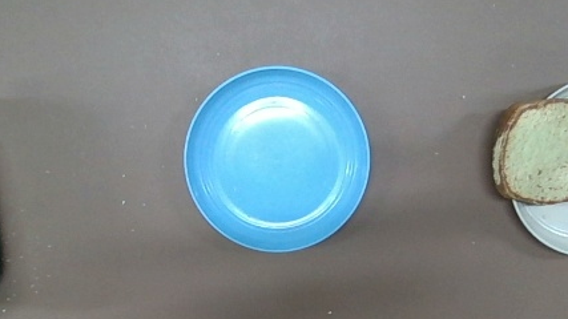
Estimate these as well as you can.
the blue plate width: 19.8 centimeters
